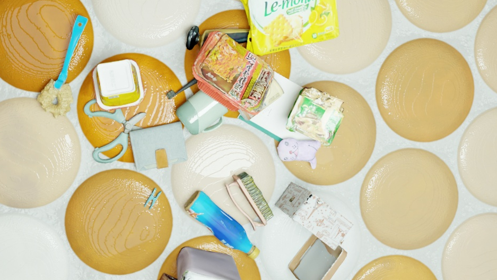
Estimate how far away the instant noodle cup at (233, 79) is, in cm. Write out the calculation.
Edge pixels: (198, 52), (265, 97)
Physical size across the view ≈ 18.8 cm
Apparent size = √((265 − 198)² + (97 − 52)²) = 81 px
Focal length ≈ 490 px
Distance = focal length × physical size / apparent size = 490 × 18.8 / 81 = 113.7 cm
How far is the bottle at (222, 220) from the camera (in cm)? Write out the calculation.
Edge pixels: (191, 196), (257, 255)
Physical size across the view ≈ 22.0 cm
Apparent size = √((257 − 191)² + (255 − 196)²) = 89 px
Distance = focal length × physical size / apparent size = 490 × 22.0 / 89 = 121.1 cm
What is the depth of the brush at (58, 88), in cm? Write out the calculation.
Edge pixels: (87, 18), (43, 109)
Physical size across the view ≈ 24.1 cm
Apparent size = √((87 − 43)² + (109 − 18)²) = 101 px
Distance = focal length × physical size / apparent size = 490 × 24.1 / 101 = 116.9 cm
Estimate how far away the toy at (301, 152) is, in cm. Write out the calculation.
Edge pixels: (277, 146), (315, 155)
Physical size across the view ≈ 9.8 cm
Apparent size = √((315 − 277)² + (155 − 146)²) = 39 px
Distance = focal length × physical size / apparent size = 490 × 9.8 / 39 = 123.1 cm
